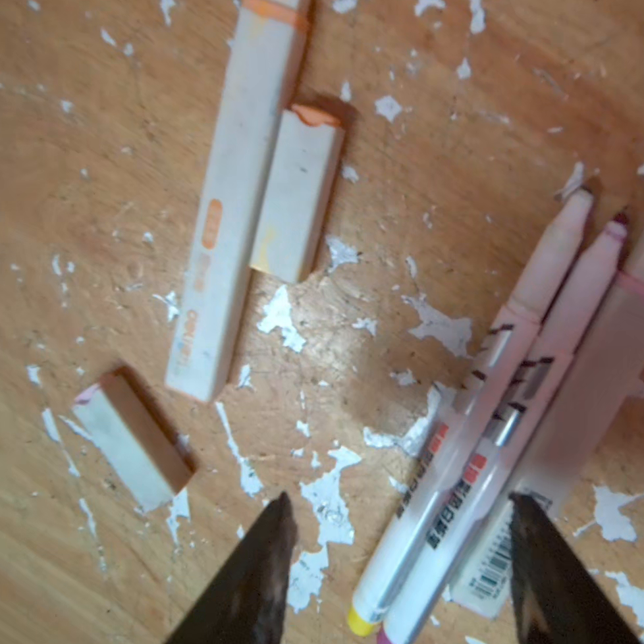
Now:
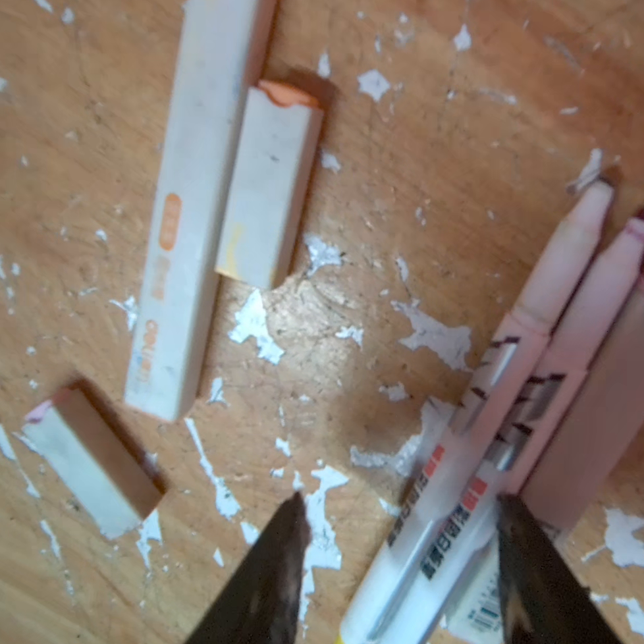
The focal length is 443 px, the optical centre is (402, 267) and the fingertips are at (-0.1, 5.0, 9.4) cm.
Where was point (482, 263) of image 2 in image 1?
[481, 261]
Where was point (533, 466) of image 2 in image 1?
[527, 442]
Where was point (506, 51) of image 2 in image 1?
[501, 80]
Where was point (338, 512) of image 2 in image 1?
[351, 490]
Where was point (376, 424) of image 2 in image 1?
[387, 407]
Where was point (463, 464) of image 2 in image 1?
[464, 441]
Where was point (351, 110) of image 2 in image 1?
[369, 129]
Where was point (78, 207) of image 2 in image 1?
[129, 212]
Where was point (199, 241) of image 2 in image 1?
[236, 240]
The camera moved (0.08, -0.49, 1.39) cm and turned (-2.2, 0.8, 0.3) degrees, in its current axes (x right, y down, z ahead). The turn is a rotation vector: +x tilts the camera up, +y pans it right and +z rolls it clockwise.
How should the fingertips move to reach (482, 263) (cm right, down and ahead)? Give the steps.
Match in image 1: (481, 261)
Lens distortion: small
With the camera's turn undone = (481, 261) rotated by (2.2, -0.8, -0.3) degrees = (475, 244)
Shift in y = 244 - 263 = -19 px
Pixels from centre = 244 - 267 = -23 px
Depth = (focal length · move down - pixels from centre · move ahead) / shift = (443 · (-0.49) - (-23) · 1.39) / (-19) = (-217.07 - (-31.97)) / (-19) = -185.1 / (-19) = 9.7 cm
Right of the camera = (x - centre x) · depth / focal length = (482 - 402) · 9.7 / 443 = 1.8 cm
Down from the camera = (y - centre y) · depth / focal length = (263 - 267) · 9.7 / 443 = -0.1 cm
From the fingertips = (right, down, depth) - fingertips = (1.8, -0.1, 9.7) - (-0.1, 5.0, 9.4) = (1.9, -5.1, 0.3) cm
Between the fingers? no
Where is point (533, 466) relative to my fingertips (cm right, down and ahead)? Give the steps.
Match in image 1: (527, 442)
Lens distortion: small
With the camera's turn undone = (527, 442) rotated by (2.2, -0.8, -0.3) degrees = (519, 421)
Shift in y = 421 - 466 = -45 px
Pixels from centre = 421 - 267 = 154 px
Depth = (focal length · move down - pixels from centre · move ahead) / shift = (443 · (-0.49) - 154 · 1.39) / (-45) = (-217.07 - 214.06) / (-45) = -431.13 / (-45) = 9.6 cm
Right of the camera ≈ 2.8 cm
Down from the camera ≈ 4.0 cm
From the fingertips = (right, down, depth) - fingertips = (2.8, 4.0, 9.6) - (-0.1, 5.0, 9.4) = (2.9, -1.0, 0.2) cm
Between the fingers? maybe
